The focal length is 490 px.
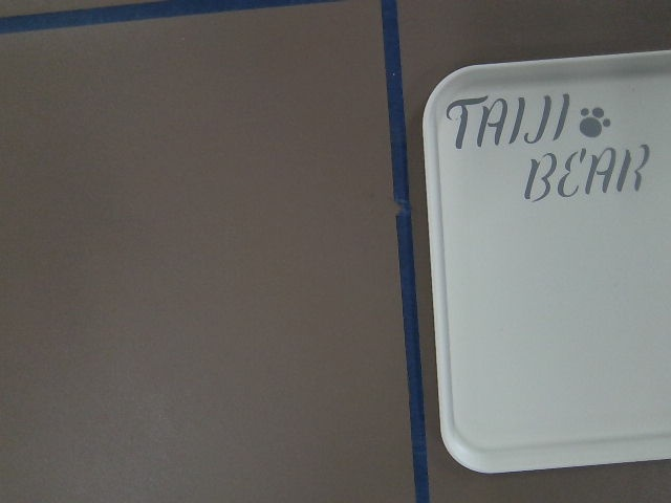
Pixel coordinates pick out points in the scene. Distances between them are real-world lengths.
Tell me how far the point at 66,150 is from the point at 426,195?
0.236m

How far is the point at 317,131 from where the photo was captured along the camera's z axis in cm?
31.5

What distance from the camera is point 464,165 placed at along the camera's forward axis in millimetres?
315

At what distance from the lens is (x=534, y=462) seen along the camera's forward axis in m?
0.337

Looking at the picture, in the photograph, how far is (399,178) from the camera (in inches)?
12.52

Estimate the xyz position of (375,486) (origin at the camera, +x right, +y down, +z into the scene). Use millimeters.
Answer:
(28, 165, 345)

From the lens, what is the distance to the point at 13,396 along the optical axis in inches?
13.35

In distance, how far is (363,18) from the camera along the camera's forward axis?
0.306 meters

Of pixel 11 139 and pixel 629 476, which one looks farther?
pixel 629 476

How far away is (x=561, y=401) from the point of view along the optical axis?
0.334 m

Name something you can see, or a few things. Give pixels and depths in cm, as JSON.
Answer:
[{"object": "plate", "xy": [557, 315], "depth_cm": 32.7}]

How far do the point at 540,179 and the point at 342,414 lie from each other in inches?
8.11

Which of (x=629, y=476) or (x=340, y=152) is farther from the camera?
(x=629, y=476)

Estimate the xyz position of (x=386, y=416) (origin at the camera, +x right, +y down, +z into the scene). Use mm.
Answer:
(35, 113, 338)

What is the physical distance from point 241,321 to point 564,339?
0.218m

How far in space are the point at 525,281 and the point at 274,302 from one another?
168 mm

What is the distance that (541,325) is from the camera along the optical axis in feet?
1.075
